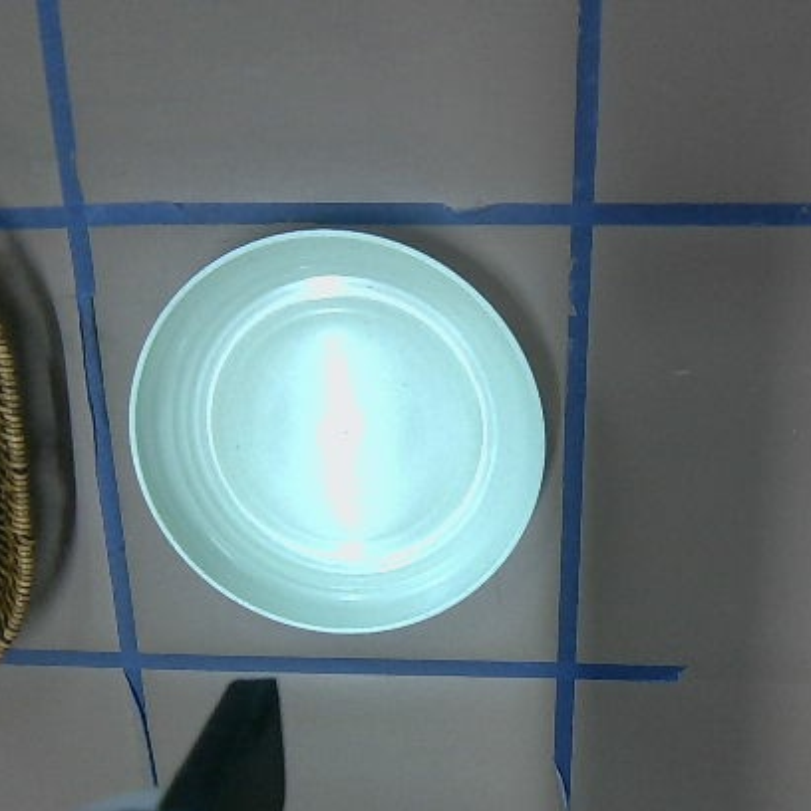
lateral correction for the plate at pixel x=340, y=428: 9.1 centimetres left
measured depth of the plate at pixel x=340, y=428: 45.5 centimetres
